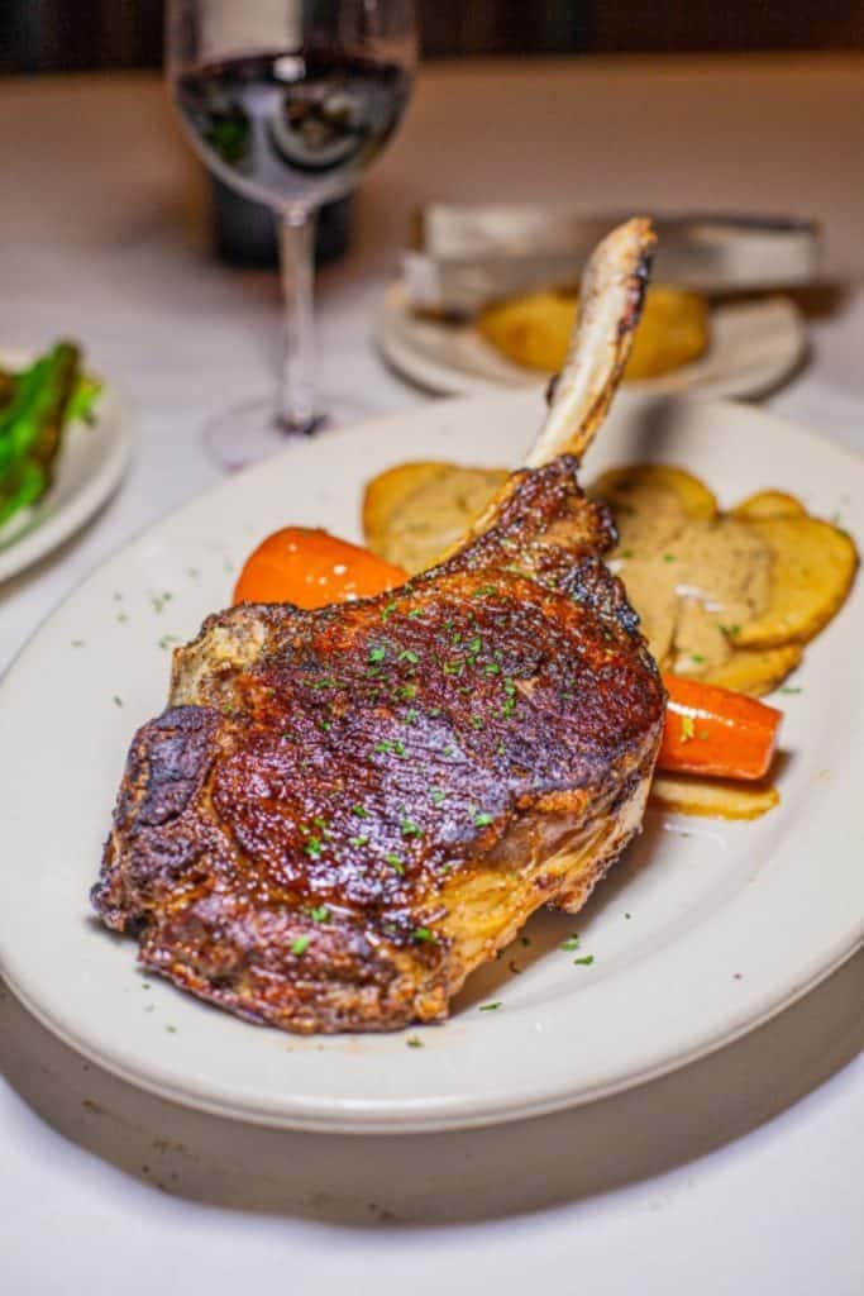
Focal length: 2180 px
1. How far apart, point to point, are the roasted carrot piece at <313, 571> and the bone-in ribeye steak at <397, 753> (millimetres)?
Roughly 115mm.
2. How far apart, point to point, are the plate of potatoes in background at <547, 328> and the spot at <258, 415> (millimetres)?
Roughly 110mm.
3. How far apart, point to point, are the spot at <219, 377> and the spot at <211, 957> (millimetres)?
Roughly 368mm.
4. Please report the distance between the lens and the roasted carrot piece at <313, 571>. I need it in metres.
It's about 0.626m away.
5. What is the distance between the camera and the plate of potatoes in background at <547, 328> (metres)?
Approximately 0.796m.
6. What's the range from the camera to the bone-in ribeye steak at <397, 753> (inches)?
The depth is 20.6in.
